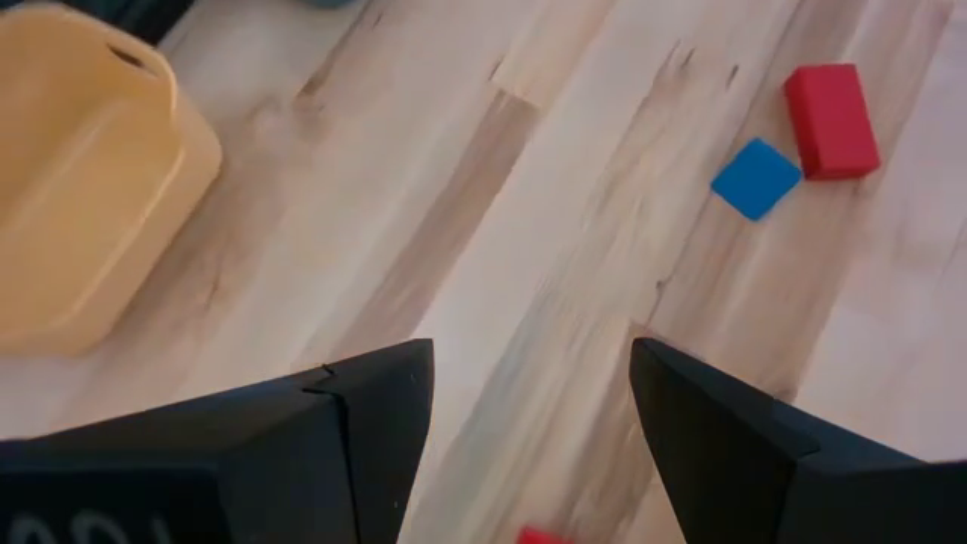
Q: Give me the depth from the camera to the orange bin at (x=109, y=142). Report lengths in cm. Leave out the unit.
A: 27.0
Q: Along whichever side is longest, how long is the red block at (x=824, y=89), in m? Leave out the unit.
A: 0.064
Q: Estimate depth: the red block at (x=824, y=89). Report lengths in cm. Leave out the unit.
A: 25.8
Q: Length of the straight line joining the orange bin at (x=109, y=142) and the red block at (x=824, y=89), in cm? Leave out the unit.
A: 39.1
